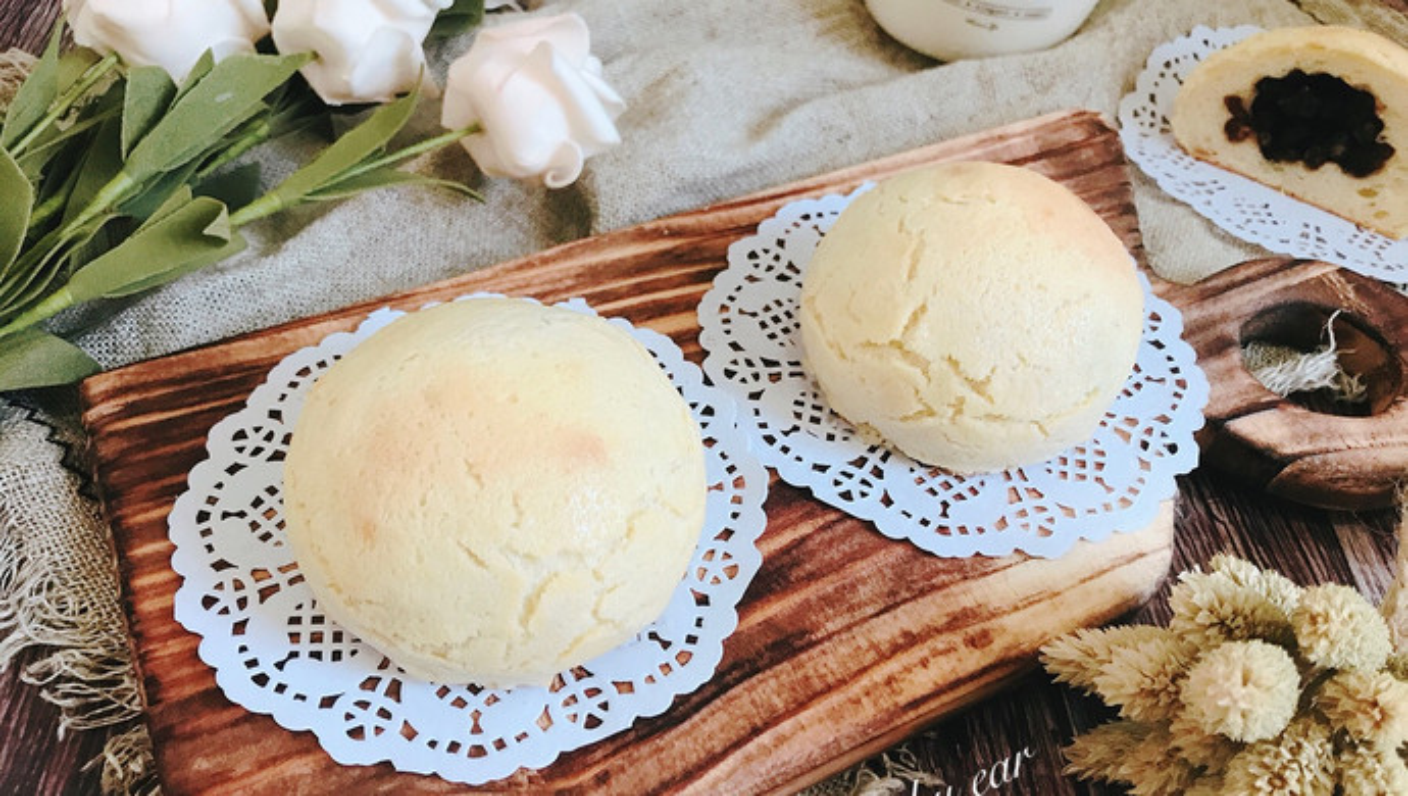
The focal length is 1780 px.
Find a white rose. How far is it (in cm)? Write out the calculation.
Pixel: (533, 101)
Endpoints: (462, 56), (611, 145)
Apparent span = sqrt((611 - 462)**2 + (145 - 56)**2) = 174 px
Physical span ~ 4.3 cm
Depth = focal length * physical span / apparent span = 1780 * 4.3 / 174 = 44.0 cm
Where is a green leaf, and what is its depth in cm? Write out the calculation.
Pixel: (211, 111)
Endpoints: (127, 174), (307, 54)
Apparent span = sqrt((307 - 127)**2 + (174 - 54)**2) = 216 px
Physical span ~ 5.0 cm
Depth = focal length * physical span / apparent span = 1780 * 5.0 / 216 = 41.2 cm
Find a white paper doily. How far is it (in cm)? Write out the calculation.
Pixel: (370, 686)
Endpoints: (178, 592), (733, 613)
Apparent span = sqrt((733 - 178)**2 + (613 - 592)**2) = 555 px
Physical span ~ 11.3 cm
Depth = focal length * physical span / apparent span = 1780 * 11.3 / 555 = 36.2 cm
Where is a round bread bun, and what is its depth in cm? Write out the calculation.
Pixel: (492, 490)
Endpoints: (284, 507), (700, 474)
Apparent span = sqrt((700 - 284)**2 + (507 - 474)**2) = 417 px
Physical span ~ 8.1 cm
Depth = focal length * physical span / apparent span = 1780 * 8.1 / 417 = 34.6 cm
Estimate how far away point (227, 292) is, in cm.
43.2
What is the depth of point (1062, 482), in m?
0.40
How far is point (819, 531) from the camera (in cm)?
38.8
